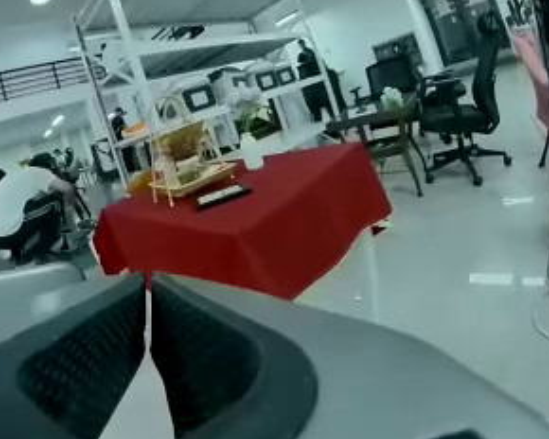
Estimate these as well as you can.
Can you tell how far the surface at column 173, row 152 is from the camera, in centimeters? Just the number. 114.4
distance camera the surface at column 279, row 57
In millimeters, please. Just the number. 2674
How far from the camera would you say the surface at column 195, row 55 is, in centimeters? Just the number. 167.1
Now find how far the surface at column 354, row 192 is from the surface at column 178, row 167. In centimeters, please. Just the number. 72.5
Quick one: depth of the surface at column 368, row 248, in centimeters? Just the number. 104.1
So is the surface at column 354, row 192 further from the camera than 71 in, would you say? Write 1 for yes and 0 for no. 0
